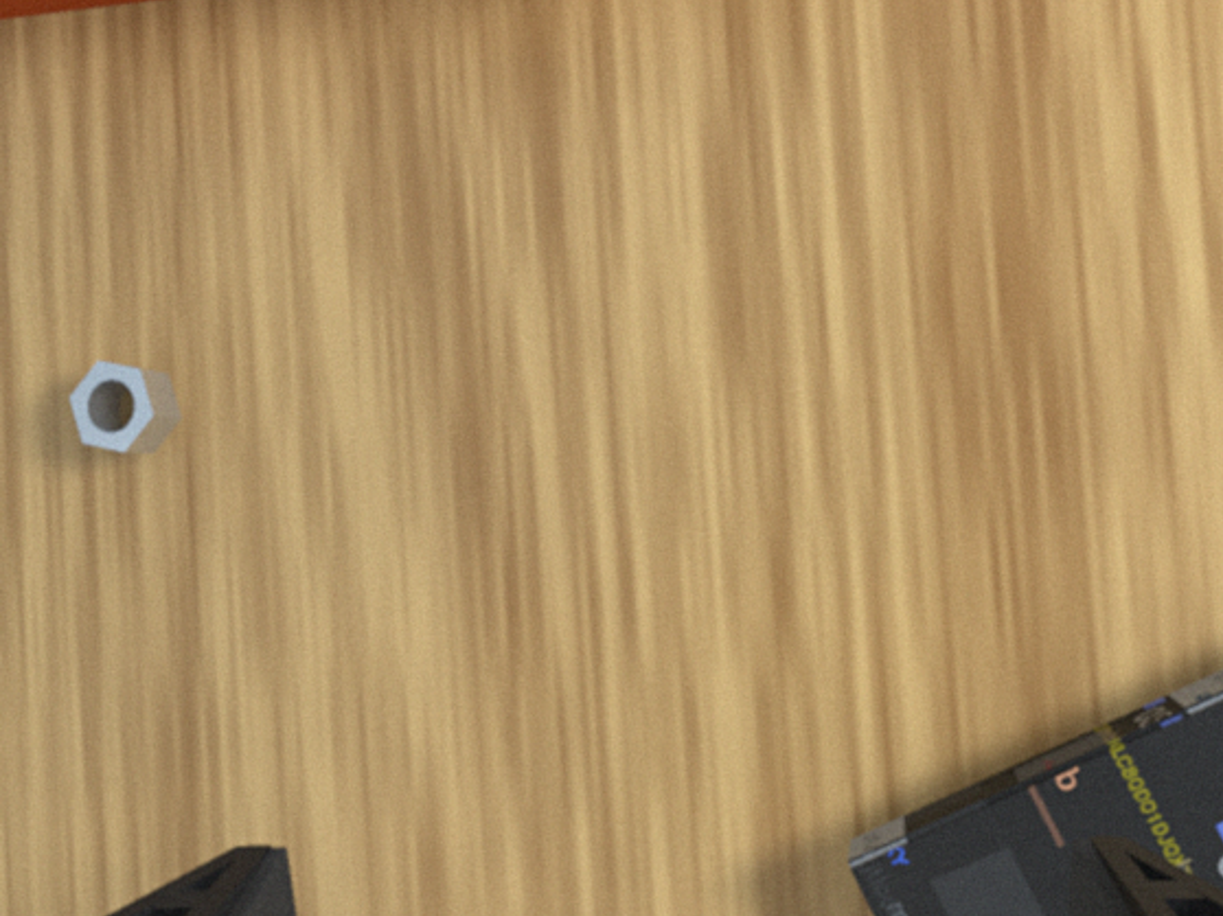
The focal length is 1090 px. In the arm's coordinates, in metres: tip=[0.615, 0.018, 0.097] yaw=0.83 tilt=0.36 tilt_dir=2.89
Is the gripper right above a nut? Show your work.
Nut: at (106, 402)
Spot straight below the gripper: (774, 718)
Gap right in the picture ≈ -0.130 m
Gap up in the picture ≈ 0.060 m
Picture right, in the arm's axes = (cos(yaw), sin(yaw)) = (cos(0.83), sin(0.83)) = (0.675, 0.738)
Picture up, in the arm's axes = (-sin(yaw), cos(yaw)) = (-0.738, 0.675)
Move = gap right · picture right + gap up · picture up = -0.130 · (0.675, 0.738) + 0.060 · (-0.738, 0.675) = (-0.132, -0.055) m
New position = tip + move = (0.615, 0.018) + (-0.132, -0.055) = (0.483, -0.037) m
Distance to move = √((-0.132)² + (-0.055)²) = 0.143 m
Lined up (within 0.02 m)? 0.143 ≥ 0.02, so no
